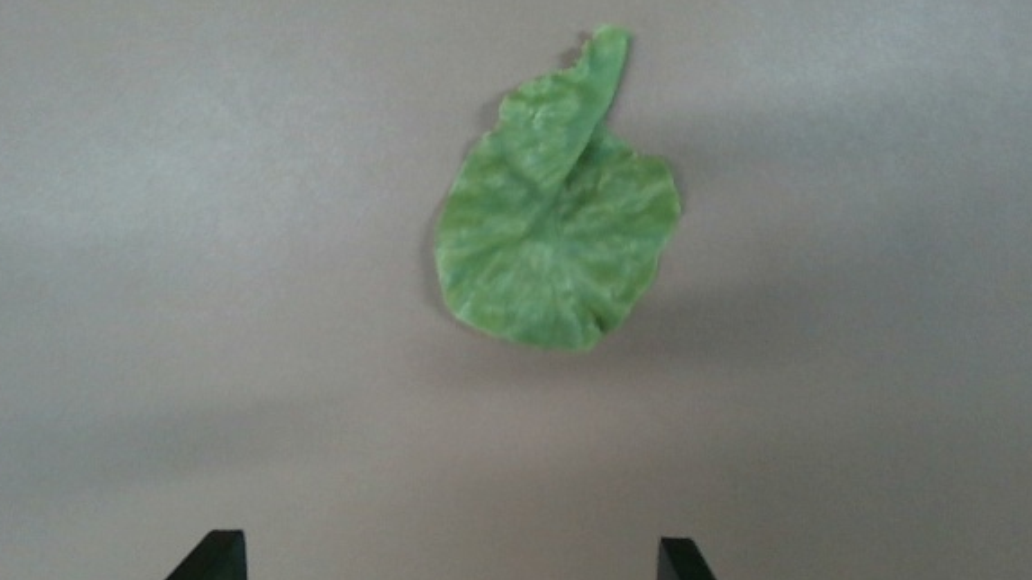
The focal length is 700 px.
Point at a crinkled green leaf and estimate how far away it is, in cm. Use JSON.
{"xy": [557, 222], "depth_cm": 33.0}
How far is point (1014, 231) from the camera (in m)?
0.34
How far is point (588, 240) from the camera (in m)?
0.33
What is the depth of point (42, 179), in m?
0.32
